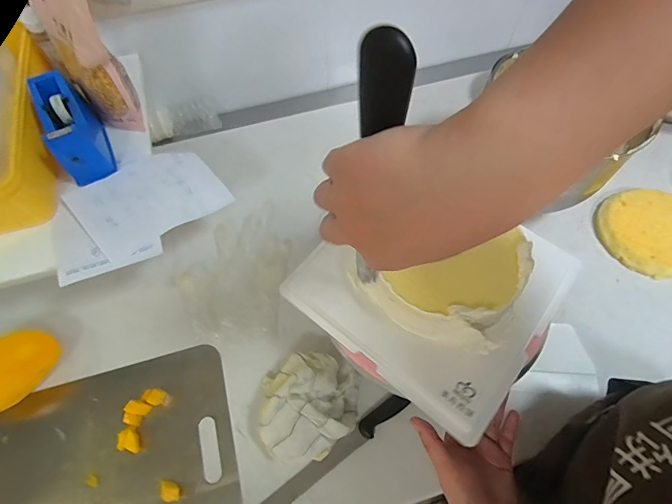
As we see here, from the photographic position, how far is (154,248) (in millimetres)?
504

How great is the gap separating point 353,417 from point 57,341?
0.458 metres

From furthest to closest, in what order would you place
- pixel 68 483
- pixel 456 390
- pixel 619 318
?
pixel 619 318 → pixel 68 483 → pixel 456 390

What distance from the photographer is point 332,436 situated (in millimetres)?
510

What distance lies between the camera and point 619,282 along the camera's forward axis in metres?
0.646

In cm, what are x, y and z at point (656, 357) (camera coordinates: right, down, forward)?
(48.4, 16.0, 58.8)

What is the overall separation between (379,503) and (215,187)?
49.2 centimetres

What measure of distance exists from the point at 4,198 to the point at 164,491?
0.414 meters

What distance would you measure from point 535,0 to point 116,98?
34.11 inches

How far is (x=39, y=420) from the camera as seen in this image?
21.92 inches

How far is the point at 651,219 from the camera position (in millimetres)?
667

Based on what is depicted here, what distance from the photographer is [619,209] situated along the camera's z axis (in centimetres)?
67.9

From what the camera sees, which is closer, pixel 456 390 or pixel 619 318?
pixel 456 390

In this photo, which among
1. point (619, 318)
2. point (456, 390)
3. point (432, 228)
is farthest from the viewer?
point (619, 318)

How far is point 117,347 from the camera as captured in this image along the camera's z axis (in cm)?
60.0

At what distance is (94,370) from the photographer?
0.589m

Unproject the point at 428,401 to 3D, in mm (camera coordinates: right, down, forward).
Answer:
(101, 163, 423)

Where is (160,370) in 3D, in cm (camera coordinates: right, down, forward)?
(-26.3, 17.8, 58.3)

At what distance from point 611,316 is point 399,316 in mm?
400

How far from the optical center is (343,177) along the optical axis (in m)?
0.217

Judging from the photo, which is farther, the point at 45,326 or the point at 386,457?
the point at 45,326

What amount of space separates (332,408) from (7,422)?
0.465 meters

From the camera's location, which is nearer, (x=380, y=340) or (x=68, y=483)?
(x=380, y=340)
